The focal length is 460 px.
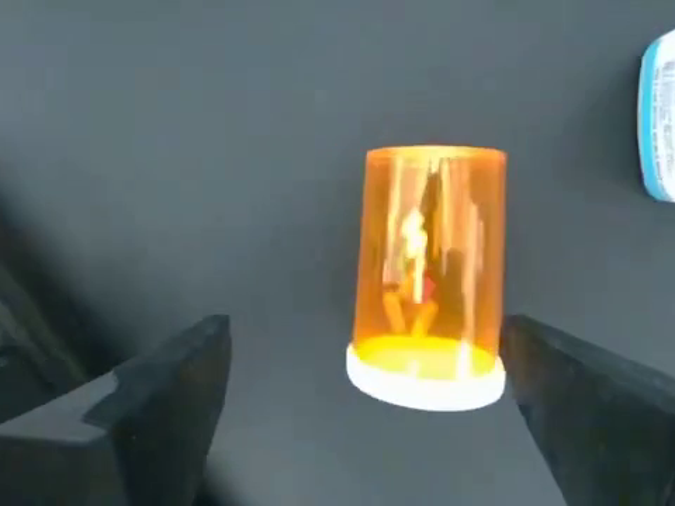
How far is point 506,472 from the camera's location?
0.159m

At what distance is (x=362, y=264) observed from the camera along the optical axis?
0.396ft

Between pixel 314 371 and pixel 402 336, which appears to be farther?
pixel 314 371

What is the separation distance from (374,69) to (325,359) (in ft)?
0.316

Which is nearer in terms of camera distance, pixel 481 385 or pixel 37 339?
pixel 481 385

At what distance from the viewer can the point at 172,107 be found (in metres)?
0.149

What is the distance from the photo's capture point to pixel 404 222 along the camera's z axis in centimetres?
11.1

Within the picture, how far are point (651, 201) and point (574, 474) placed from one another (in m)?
0.099

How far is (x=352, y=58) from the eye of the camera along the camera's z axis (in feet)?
0.468

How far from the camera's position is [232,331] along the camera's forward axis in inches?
6.25

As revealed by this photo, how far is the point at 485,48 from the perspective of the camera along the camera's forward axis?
13.9cm

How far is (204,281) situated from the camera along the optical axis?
15.7 centimetres

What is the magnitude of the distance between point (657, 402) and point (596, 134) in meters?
0.101

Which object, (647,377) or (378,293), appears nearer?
(647,377)

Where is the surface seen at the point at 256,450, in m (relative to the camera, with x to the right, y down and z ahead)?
(-0.030, 0.073, 0.165)

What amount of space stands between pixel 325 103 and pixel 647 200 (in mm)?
104

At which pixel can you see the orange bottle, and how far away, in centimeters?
[431, 274], 10.9 centimeters

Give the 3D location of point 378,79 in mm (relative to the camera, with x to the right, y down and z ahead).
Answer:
(13, -54, 143)
